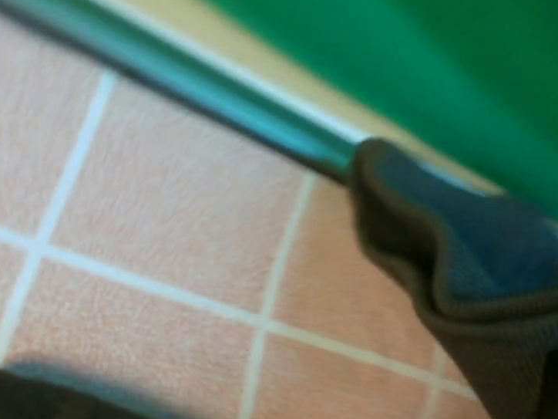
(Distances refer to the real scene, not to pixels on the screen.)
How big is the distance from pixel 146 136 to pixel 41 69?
0.079 feet

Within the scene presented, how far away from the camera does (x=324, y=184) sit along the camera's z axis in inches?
6.76

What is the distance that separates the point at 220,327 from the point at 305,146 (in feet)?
0.161

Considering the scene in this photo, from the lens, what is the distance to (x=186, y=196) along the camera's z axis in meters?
0.155

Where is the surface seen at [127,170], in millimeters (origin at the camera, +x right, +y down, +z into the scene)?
(-32, -8, 151)

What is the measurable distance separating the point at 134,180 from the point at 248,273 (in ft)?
0.104

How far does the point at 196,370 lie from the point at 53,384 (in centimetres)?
2.8

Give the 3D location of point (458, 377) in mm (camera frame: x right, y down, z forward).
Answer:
(46, 43, 174)

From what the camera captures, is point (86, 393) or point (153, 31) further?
point (153, 31)

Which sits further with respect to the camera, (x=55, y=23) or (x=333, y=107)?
(x=333, y=107)

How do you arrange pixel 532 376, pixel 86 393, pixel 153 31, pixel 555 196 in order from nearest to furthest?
pixel 532 376 → pixel 86 393 → pixel 153 31 → pixel 555 196

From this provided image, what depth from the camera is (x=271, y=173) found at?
166mm

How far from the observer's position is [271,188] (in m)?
0.165

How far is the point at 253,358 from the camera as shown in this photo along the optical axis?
0.152 metres

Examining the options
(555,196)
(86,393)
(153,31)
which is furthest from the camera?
(555,196)

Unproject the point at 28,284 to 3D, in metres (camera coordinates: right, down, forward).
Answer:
(-0.048, 0.014, 0.138)

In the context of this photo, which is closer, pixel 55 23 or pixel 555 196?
pixel 55 23

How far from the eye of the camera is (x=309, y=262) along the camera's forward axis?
0.537ft

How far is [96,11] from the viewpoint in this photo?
0.506 ft

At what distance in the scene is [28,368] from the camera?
5.27 inches

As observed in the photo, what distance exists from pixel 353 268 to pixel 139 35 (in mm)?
72

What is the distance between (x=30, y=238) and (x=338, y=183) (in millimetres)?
72

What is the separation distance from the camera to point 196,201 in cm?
15.6
